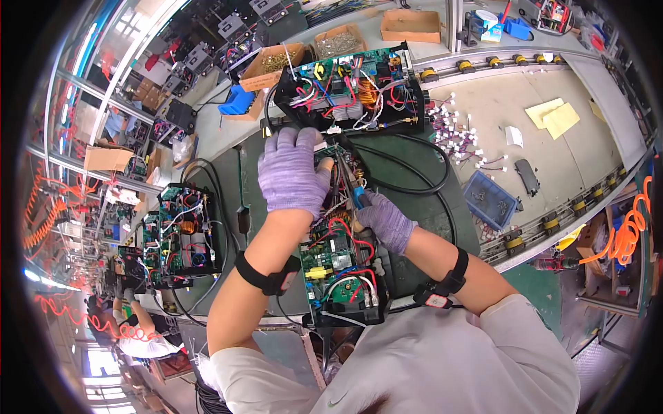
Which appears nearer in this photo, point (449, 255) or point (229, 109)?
point (449, 255)

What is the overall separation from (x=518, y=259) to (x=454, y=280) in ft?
0.84

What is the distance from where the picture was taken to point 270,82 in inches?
22.20

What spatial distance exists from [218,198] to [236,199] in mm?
96

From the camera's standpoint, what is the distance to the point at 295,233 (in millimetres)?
261

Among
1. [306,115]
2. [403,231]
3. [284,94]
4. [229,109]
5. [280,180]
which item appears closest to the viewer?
[280,180]

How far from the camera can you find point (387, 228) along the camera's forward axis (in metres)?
0.29

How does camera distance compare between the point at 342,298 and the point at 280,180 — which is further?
the point at 342,298

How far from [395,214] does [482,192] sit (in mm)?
357

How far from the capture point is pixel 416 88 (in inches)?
12.82

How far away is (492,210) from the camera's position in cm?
46.6

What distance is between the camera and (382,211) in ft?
0.95

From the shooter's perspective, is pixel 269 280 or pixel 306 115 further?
pixel 306 115

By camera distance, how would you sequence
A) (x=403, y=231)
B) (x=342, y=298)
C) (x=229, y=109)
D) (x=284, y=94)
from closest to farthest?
1. (x=403, y=231)
2. (x=342, y=298)
3. (x=284, y=94)
4. (x=229, y=109)

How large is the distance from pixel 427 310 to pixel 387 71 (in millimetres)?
506

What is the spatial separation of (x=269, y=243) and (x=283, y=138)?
0.440 feet

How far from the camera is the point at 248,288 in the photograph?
0.25 metres

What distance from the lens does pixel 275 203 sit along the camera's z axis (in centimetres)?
25.7

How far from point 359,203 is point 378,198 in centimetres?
3.0

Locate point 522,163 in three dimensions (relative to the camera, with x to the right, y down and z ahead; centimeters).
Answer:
(54.3, -13.1, 46.3)

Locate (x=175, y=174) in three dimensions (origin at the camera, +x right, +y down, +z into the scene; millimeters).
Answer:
(-952, -181, 913)

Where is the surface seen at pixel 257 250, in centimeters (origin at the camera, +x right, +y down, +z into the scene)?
(-11.2, 5.6, 25.6)

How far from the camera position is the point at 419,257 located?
0.30 m
